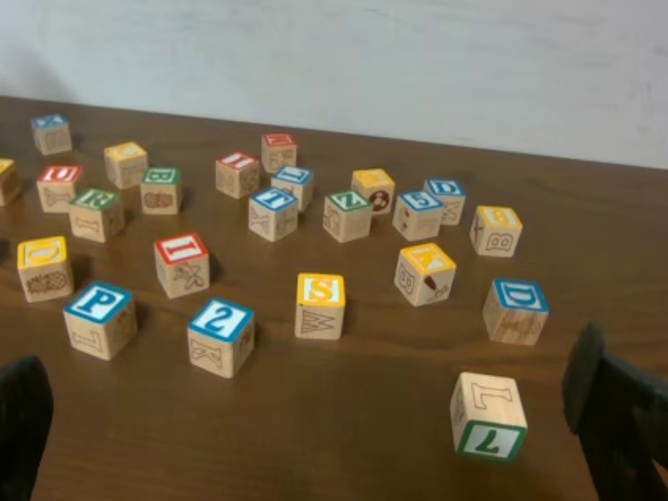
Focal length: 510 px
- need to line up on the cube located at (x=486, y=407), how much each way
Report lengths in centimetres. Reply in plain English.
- Needs 9.2 centimetres right and 12.5 centimetres down to point at the cube located at (x=486, y=407).
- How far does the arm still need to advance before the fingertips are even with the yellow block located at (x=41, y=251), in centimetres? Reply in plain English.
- 22.7 centimetres forward.
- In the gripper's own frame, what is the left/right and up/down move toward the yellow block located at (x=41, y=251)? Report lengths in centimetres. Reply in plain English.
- To line the gripper up with the yellow block located at (x=41, y=251) in its own frame, it should move 17.7 centimetres left and 9.2 centimetres down.
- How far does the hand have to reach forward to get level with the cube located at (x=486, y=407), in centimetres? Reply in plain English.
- That'd be 12.3 centimetres.
